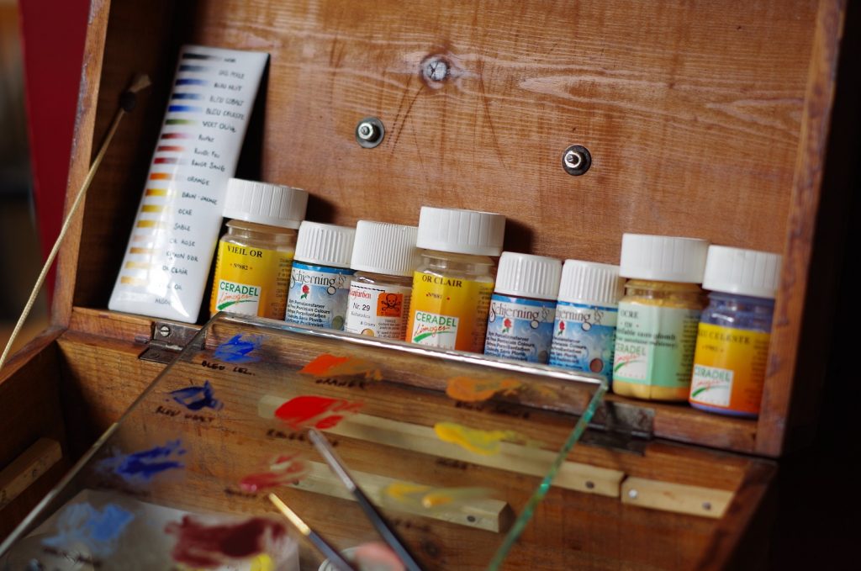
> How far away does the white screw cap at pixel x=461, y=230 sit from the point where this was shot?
60.3 cm
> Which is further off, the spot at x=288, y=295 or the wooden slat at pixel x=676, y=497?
the spot at x=288, y=295
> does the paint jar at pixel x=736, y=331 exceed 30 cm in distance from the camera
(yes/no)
yes
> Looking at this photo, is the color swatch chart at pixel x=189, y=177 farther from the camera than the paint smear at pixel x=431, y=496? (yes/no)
yes
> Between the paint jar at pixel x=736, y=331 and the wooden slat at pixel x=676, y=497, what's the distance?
7.1 cm
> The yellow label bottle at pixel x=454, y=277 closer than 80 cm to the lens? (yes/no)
yes
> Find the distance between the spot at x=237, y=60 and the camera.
68.6 cm
